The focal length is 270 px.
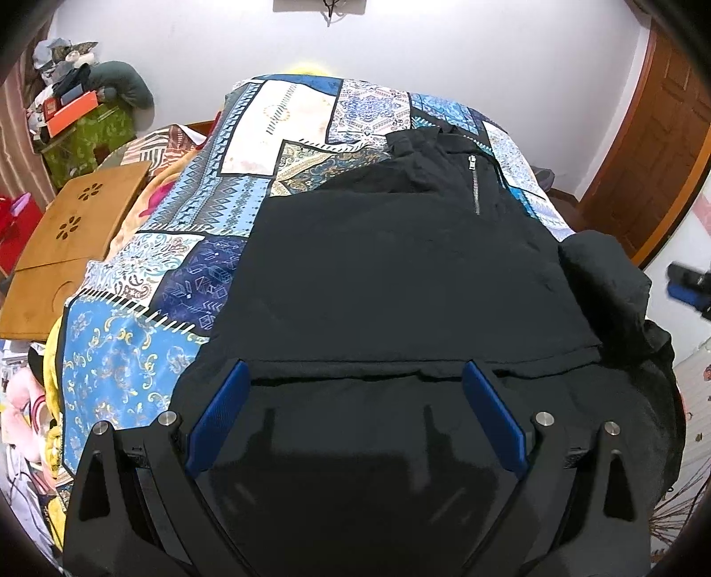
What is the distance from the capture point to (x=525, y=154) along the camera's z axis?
140.0 cm

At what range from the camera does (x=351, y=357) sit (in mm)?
182

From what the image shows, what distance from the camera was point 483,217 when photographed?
0.987ft

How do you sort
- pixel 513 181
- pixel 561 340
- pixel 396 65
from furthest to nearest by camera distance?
pixel 396 65, pixel 513 181, pixel 561 340

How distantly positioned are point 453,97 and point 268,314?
151.1cm

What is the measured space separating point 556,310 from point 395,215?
0.206m

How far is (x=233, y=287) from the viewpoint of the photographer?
0.222 meters

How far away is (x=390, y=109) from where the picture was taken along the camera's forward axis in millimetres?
502

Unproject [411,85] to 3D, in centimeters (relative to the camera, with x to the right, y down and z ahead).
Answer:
(27.9, -101.9, 108.7)

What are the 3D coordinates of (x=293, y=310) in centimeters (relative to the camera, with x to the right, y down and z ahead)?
(-4.8, 1.8, 20.3)

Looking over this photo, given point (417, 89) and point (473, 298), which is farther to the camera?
point (417, 89)

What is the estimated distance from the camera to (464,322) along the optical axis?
0.213 metres

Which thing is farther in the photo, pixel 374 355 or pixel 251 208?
pixel 251 208

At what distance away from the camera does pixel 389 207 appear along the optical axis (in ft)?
0.932

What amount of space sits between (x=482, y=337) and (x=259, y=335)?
0.176 m

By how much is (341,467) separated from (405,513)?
0.166 ft

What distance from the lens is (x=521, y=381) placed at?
0.182 meters

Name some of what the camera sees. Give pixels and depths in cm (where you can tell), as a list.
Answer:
- wooden door (658,147)
- large black zip jacket (400,275): 23.3 cm
- wooden lap table (76,235)
- patchwork bedspread (285,116): 42.1 cm
